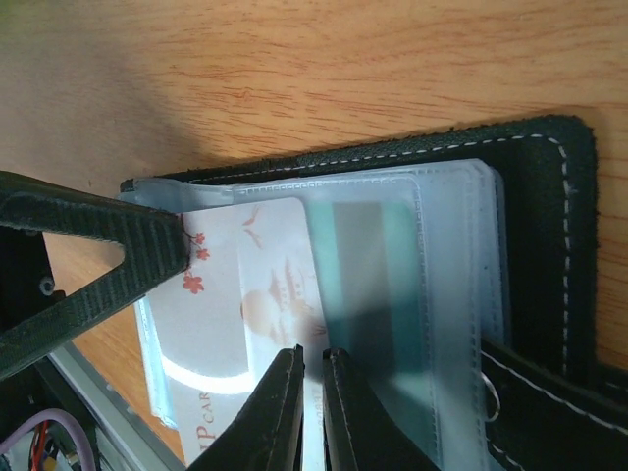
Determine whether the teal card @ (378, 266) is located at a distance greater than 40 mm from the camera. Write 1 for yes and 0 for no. 1
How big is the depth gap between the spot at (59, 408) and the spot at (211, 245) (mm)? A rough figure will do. 166
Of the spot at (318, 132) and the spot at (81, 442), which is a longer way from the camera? spot at (81, 442)
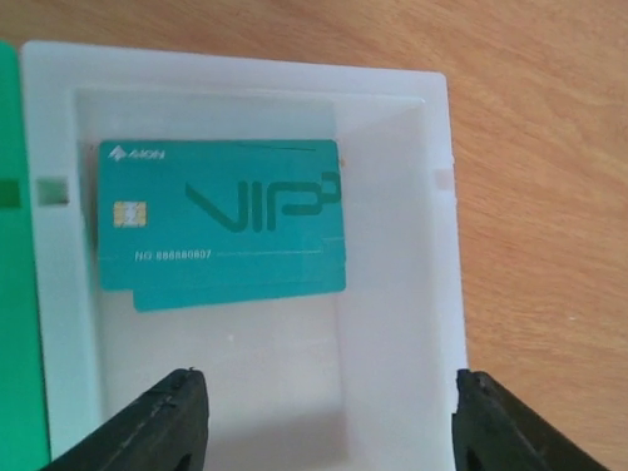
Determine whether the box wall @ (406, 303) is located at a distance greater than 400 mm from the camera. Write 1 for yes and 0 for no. 0
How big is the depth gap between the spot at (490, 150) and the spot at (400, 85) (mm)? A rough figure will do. 112
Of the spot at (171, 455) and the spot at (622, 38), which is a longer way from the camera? spot at (622, 38)
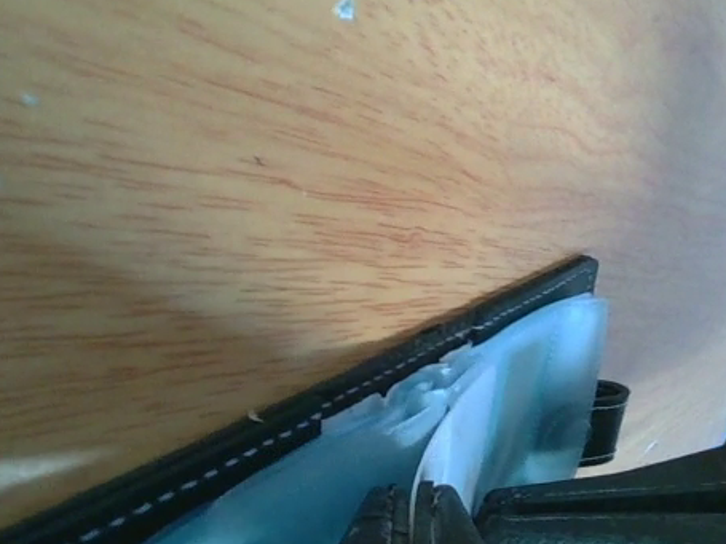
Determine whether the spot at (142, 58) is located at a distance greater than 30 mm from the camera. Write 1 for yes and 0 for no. 1
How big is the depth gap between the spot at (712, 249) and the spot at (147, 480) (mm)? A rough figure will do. 204
